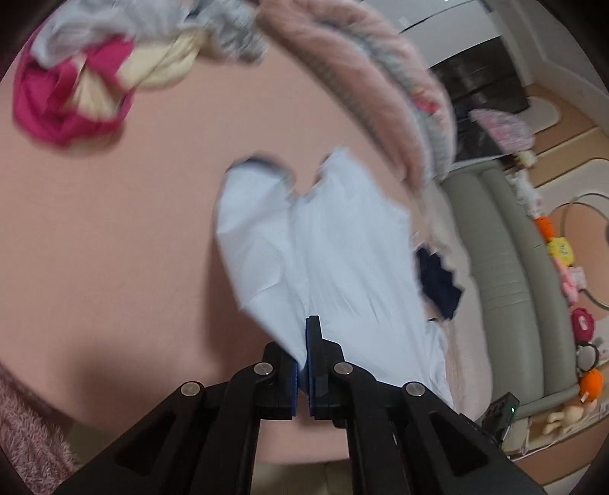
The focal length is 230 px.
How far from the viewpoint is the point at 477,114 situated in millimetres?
1401

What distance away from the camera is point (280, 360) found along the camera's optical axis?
0.276 ft

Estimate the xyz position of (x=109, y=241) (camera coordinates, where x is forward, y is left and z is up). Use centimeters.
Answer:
(11.5, 12.5, 1.2)

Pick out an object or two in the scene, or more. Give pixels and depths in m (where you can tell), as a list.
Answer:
- pale blue-white shirt (323,244)
- grey padded bumper (506,267)
- rolled pink fluffy blanket (380,88): 0.537 m
- pink bed sheet (114,236): 0.119 m

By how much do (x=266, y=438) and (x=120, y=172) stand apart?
0.23 metres

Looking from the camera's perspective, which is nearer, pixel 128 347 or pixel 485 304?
pixel 128 347

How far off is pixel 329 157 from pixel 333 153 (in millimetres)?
24

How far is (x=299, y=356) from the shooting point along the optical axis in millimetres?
88

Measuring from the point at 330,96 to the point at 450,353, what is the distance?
83.3cm

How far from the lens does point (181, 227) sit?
15.9 cm

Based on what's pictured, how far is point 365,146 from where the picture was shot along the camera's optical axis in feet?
1.95

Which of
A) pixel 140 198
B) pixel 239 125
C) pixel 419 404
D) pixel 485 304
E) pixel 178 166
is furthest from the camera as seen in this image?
pixel 485 304

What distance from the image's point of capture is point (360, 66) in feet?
1.64

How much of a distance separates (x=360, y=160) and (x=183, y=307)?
1.606ft

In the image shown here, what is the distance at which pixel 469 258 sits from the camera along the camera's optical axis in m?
1.01

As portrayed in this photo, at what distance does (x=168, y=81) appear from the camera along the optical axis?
7.09 inches

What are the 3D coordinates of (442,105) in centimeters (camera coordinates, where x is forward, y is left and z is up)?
(57.3, -48.8, 53.3)

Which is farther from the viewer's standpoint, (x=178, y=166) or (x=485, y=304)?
(x=485, y=304)
